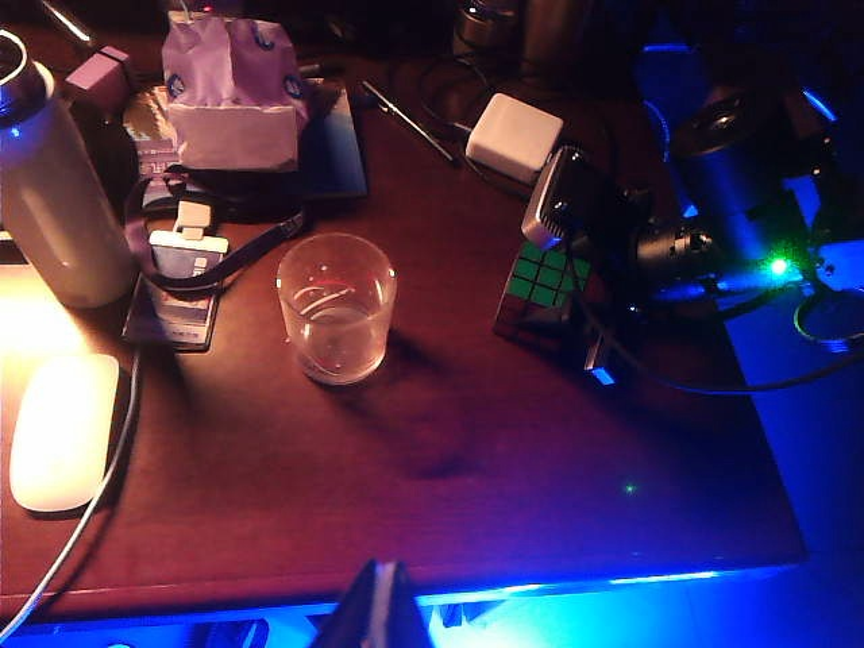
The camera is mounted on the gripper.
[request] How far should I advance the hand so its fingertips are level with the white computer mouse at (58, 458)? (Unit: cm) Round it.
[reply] 24 centimetres
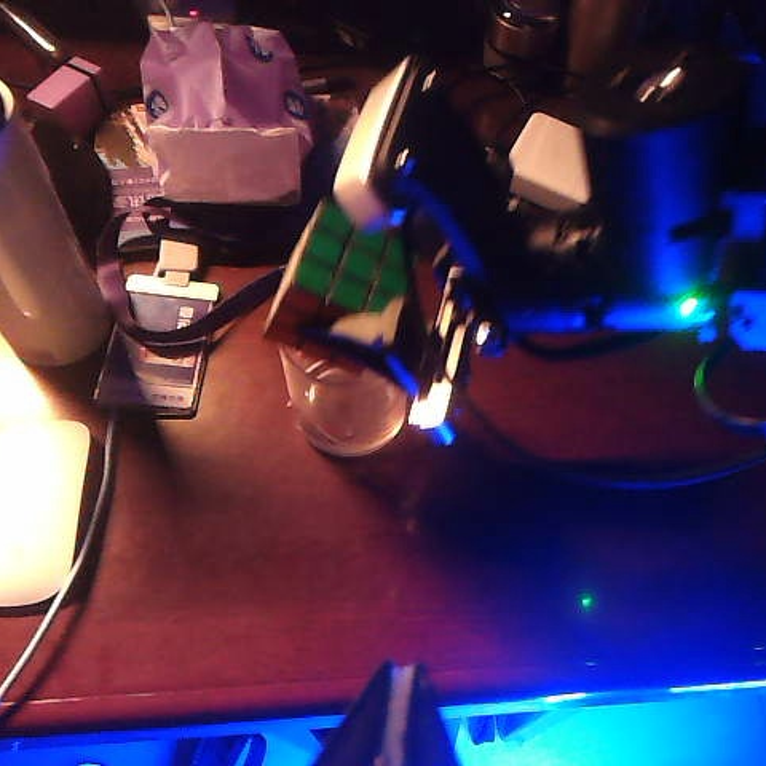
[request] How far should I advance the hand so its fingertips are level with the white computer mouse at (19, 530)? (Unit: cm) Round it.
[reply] 25 centimetres
